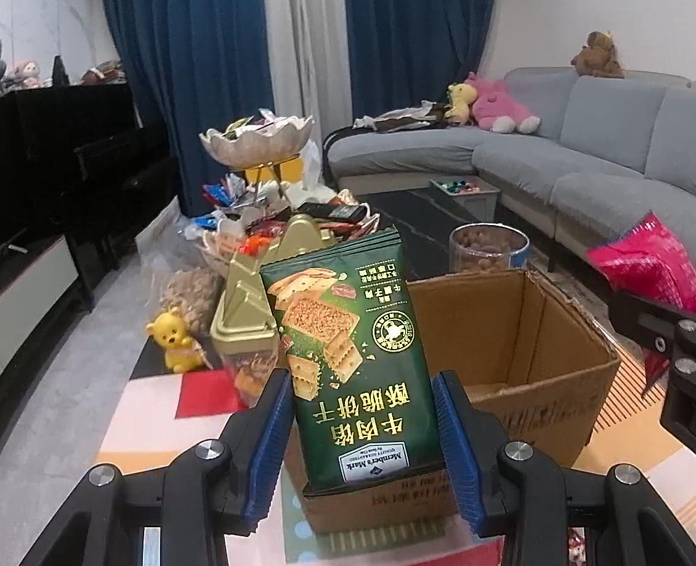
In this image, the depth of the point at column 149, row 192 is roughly 1.9 m.
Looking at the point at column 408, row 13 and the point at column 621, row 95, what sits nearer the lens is the point at column 621, row 95.
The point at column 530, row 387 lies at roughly 0.2 m from the camera.
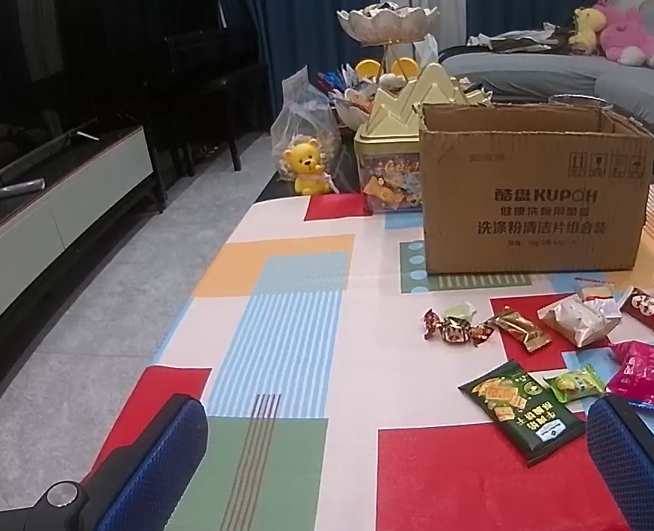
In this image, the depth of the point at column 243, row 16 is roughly 2.6 m.
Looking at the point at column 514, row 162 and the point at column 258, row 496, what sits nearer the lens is the point at column 258, row 496.
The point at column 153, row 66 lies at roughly 1.7 m from the camera.
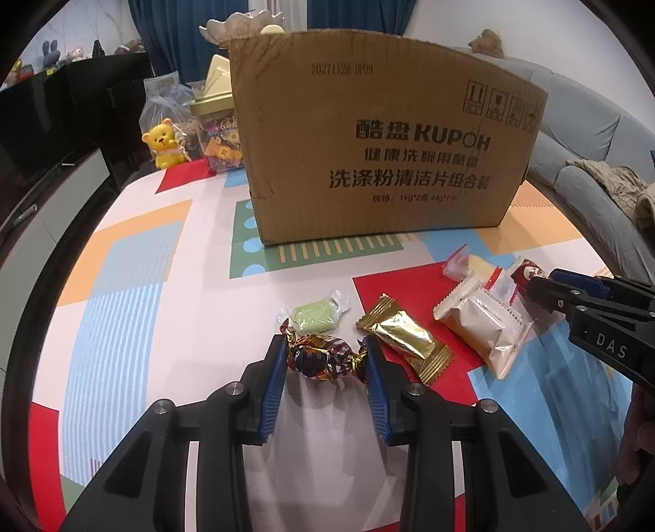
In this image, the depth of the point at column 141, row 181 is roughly 0.3 m.
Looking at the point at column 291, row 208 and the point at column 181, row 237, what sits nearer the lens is the point at column 291, row 208.
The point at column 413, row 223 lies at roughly 0.2 m from the camera.
